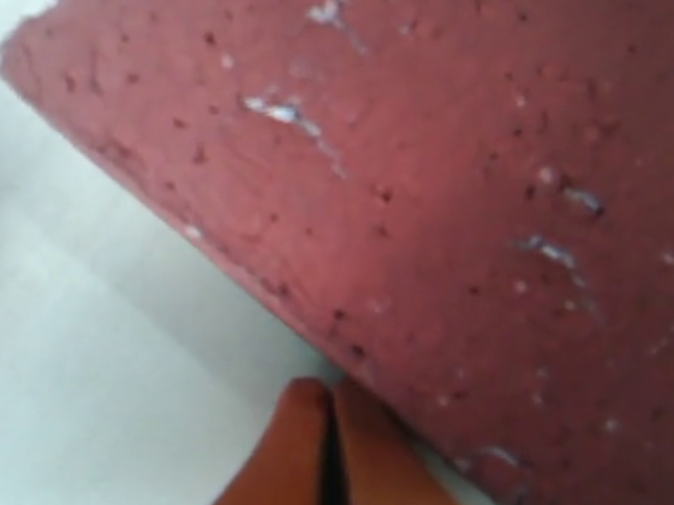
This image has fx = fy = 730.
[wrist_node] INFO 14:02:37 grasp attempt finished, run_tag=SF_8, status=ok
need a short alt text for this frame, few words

Close-up of a pitted red slab

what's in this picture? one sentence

A pitted, reddish brick-like block with pale streaks fills much of the view over a pale surface, with orange gripper fingertips at the bottom edge.

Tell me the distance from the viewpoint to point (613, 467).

8.8 cm

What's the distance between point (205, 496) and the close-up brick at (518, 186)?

8.0 cm

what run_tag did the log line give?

SF_8

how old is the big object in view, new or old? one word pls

Unknown

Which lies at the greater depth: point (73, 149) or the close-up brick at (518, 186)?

point (73, 149)

